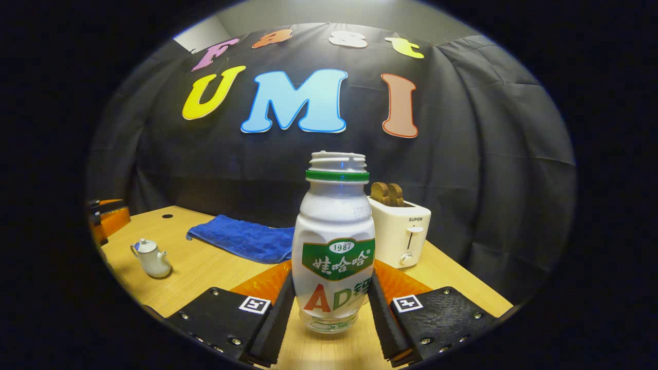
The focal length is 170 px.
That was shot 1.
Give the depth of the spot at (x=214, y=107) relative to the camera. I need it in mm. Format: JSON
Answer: {"estimate_mm": 435}
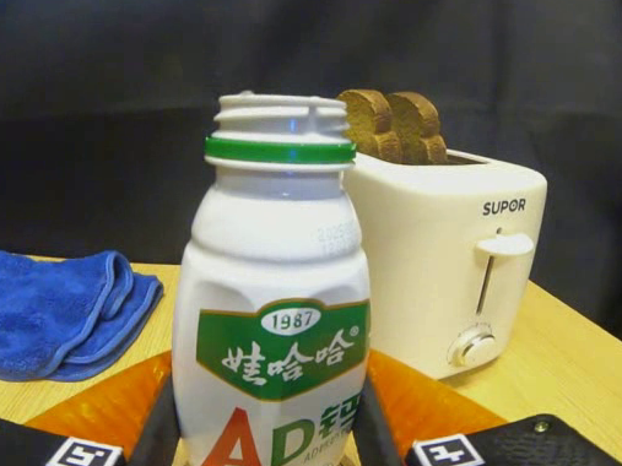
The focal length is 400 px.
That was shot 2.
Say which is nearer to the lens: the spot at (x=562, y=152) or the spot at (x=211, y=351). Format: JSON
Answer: {"estimate": "spot at (x=211, y=351)"}
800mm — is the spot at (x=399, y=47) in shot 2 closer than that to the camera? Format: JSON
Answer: {"estimate": true}
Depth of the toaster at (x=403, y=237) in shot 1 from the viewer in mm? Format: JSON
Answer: {"estimate_mm": 288}
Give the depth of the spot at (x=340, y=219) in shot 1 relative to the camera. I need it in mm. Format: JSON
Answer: {"estimate_mm": 80}
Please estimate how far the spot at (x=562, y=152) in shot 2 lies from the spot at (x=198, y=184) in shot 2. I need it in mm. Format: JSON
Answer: {"estimate_mm": 458}
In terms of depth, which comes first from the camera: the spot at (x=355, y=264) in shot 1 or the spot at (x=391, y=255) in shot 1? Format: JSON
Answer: {"estimate": "spot at (x=355, y=264) in shot 1"}
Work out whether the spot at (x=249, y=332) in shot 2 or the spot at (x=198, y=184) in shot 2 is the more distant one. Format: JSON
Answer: {"estimate": "spot at (x=198, y=184) in shot 2"}
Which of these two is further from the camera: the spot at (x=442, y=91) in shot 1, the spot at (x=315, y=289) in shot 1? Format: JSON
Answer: {"estimate": "spot at (x=442, y=91) in shot 1"}
